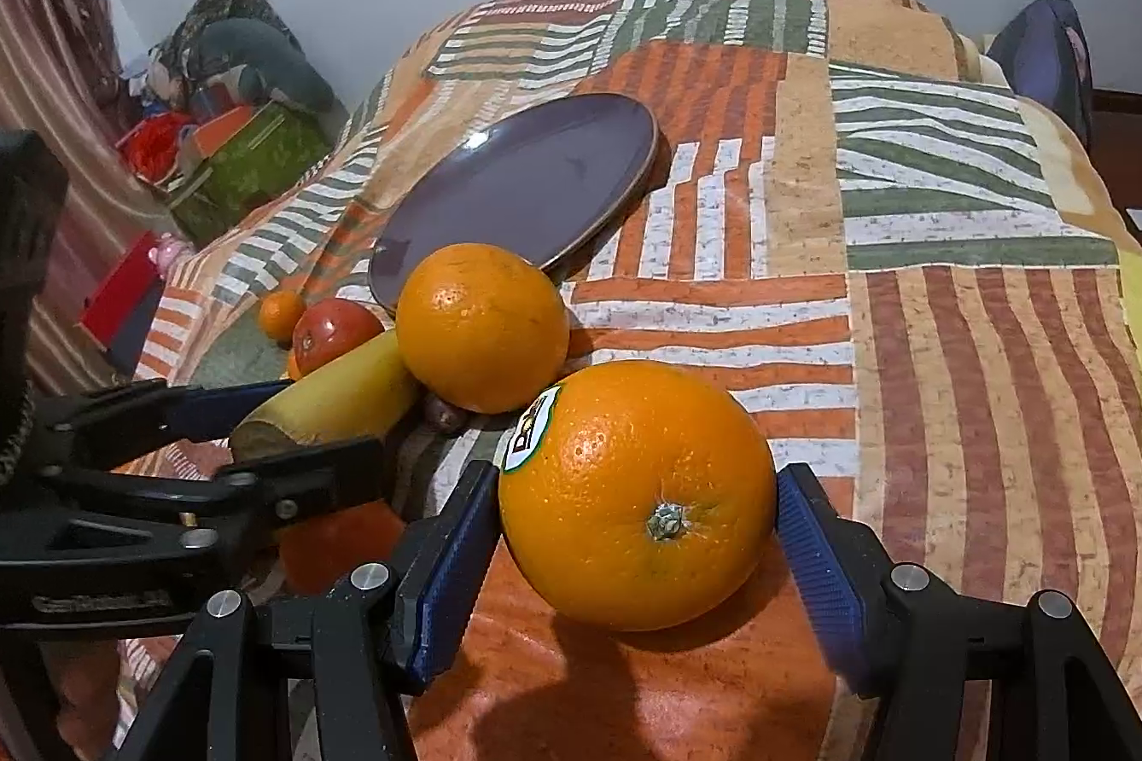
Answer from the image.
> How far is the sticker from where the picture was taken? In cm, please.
10.4 centimeters.
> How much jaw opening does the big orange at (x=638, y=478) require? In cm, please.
5.7 centimeters.
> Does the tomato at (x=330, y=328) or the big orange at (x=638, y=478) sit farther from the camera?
The tomato.
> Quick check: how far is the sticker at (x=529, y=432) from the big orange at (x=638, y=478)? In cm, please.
2.5 centimeters.
